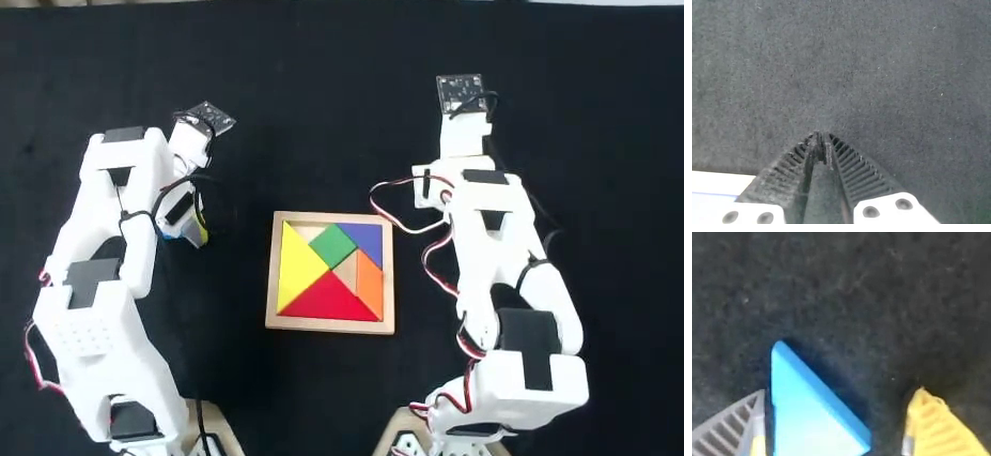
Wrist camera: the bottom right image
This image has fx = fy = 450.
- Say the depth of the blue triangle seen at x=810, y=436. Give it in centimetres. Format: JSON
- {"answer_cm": 11}
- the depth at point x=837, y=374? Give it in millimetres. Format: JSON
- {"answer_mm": 110}
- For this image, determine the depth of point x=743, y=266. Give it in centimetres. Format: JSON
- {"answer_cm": 10}
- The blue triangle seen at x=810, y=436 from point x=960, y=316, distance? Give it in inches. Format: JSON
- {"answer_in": 2}
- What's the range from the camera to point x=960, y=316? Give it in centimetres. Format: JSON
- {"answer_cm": 11}
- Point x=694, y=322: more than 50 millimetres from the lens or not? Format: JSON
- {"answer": true}
